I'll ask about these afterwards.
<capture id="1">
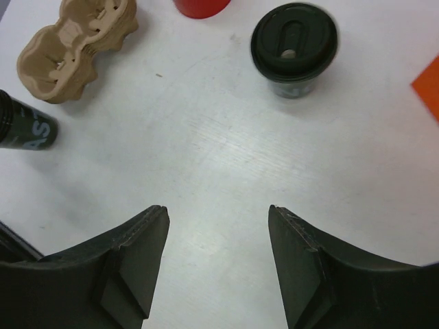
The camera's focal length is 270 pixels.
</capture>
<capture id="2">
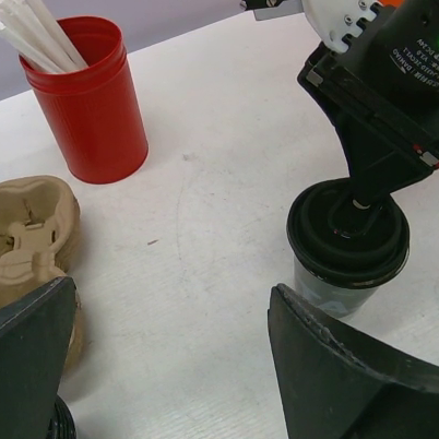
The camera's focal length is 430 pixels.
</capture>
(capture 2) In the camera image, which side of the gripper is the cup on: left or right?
left

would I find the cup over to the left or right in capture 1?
left

